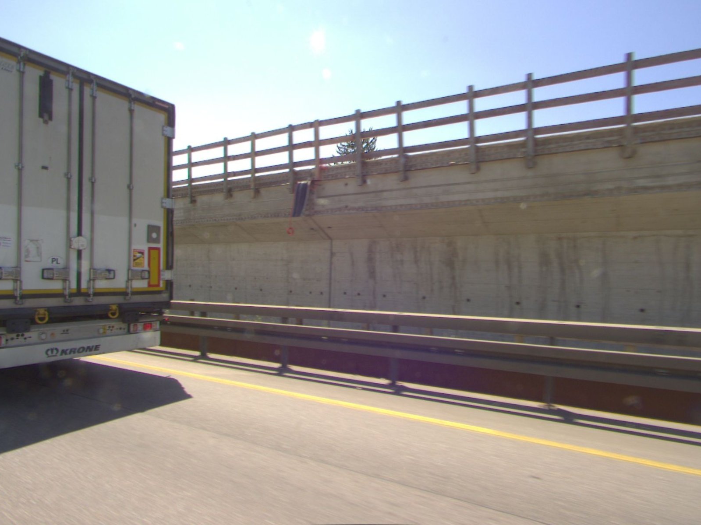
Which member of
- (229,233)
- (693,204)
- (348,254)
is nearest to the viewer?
(693,204)

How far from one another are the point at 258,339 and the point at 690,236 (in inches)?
313

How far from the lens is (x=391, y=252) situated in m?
11.1

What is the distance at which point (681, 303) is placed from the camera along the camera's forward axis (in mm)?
7860

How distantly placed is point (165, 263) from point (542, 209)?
6.85 meters

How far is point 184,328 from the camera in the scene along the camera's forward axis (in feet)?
25.6

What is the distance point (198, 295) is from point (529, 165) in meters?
11.5

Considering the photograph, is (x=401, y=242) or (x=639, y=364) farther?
(x=401, y=242)

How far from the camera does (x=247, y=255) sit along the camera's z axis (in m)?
13.9

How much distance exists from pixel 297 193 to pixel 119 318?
5.65 meters

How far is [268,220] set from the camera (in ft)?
39.5

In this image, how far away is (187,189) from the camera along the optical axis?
21.1 ft

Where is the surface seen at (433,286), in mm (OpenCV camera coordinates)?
(2041, 568, 10484)

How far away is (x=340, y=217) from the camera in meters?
10.8

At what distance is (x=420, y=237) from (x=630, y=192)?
4.55 m

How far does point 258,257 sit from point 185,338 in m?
4.56

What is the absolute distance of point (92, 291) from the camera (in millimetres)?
5272

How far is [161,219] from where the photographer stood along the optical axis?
20.1 feet

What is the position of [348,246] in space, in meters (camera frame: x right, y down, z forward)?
(-0.04, -0.43, 11.75)

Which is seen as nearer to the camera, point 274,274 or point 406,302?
point 406,302

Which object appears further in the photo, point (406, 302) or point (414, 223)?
point (406, 302)

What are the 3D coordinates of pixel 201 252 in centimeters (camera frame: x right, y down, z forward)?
(-515, -33, 1501)

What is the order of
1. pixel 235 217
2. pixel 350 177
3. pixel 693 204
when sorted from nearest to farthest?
pixel 693 204, pixel 350 177, pixel 235 217
